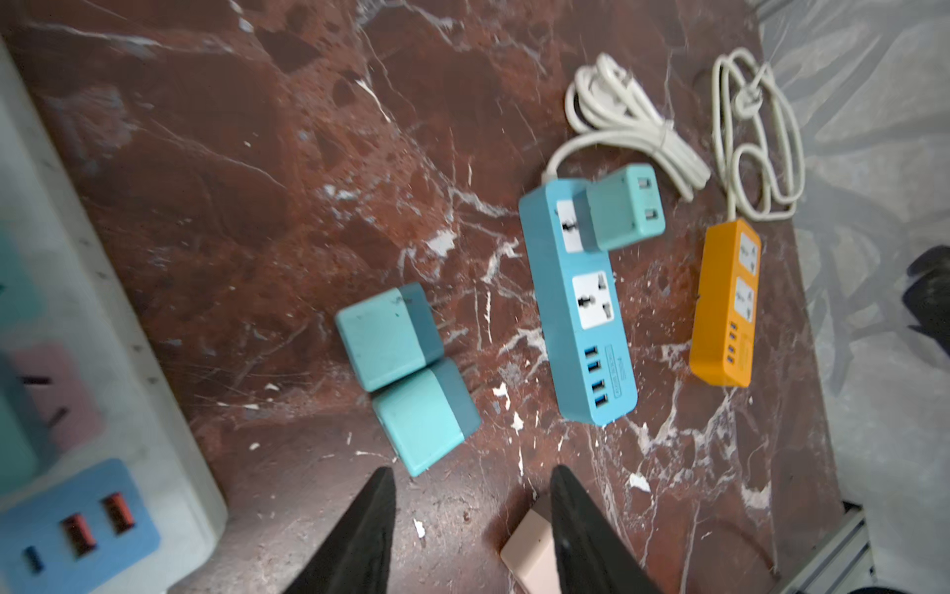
[request] Width of the blue power strip at pixel (582, 324) please.
[reply] 5.6 cm
[request] How far is the teal plug at pixel (621, 205) away from the white power strip at pixel (87, 320)?
[reply] 24.7 cm
[request] Which of these is closer to the viewer: the white power strip at pixel (87, 320) or the blue power strip at pixel (582, 324)?
[reply] the white power strip
